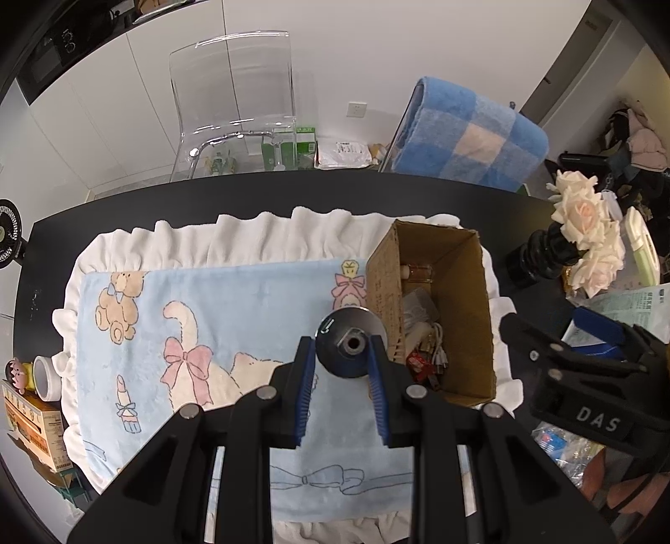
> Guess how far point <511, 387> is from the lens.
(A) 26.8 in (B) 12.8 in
B
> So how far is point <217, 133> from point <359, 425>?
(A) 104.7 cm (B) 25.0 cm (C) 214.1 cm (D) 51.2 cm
A
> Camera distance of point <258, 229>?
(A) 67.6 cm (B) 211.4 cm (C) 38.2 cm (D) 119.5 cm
C
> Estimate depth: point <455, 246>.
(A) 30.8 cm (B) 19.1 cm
A
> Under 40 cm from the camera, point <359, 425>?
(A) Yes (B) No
A
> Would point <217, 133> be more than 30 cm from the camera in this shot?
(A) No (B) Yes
B
